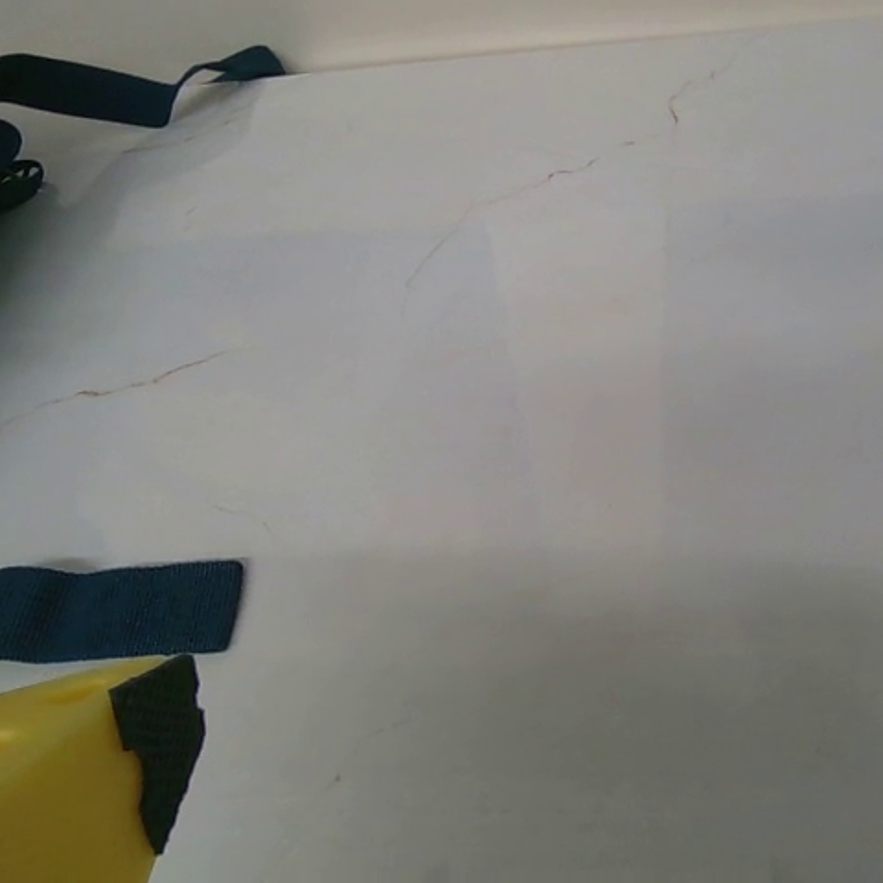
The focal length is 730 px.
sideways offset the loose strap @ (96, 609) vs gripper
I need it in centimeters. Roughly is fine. left: 12 centimeters
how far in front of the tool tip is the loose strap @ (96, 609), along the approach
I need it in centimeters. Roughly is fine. about 8 centimeters
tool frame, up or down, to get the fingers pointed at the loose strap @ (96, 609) down
